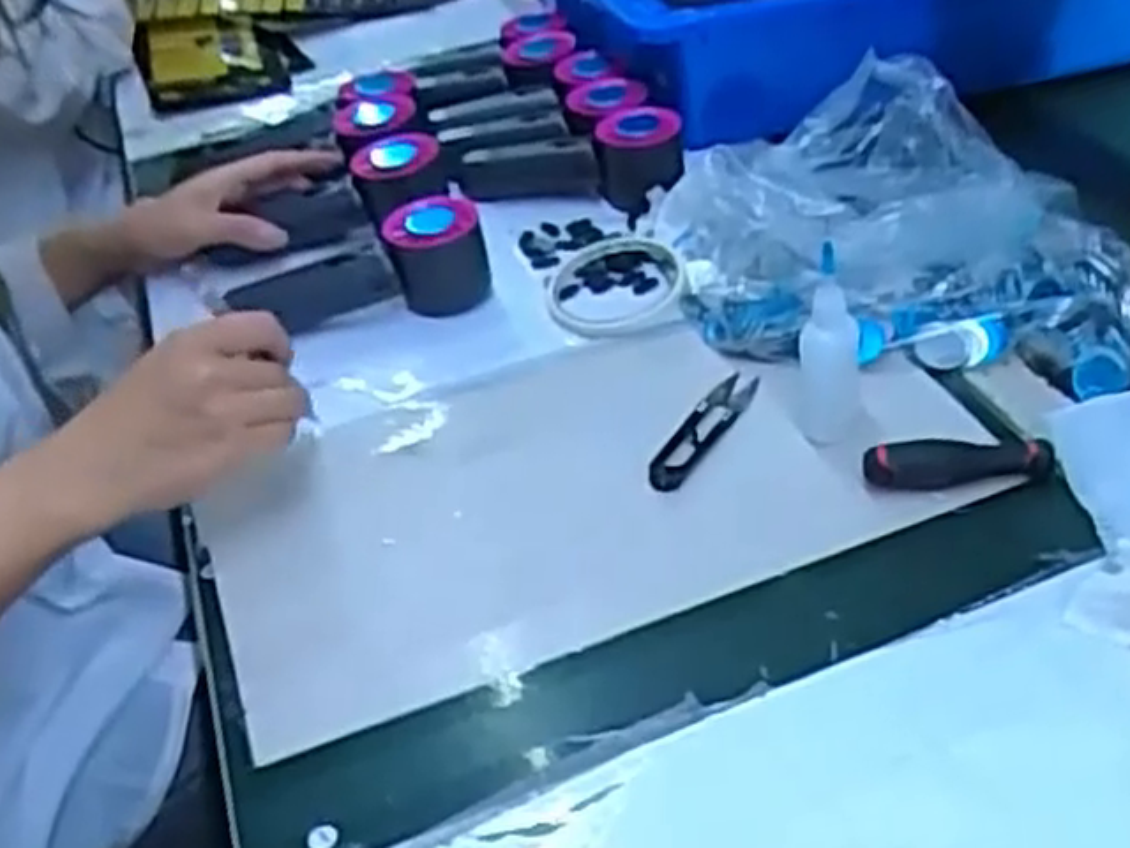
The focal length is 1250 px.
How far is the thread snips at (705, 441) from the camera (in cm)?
66.0
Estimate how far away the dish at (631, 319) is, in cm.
77.9
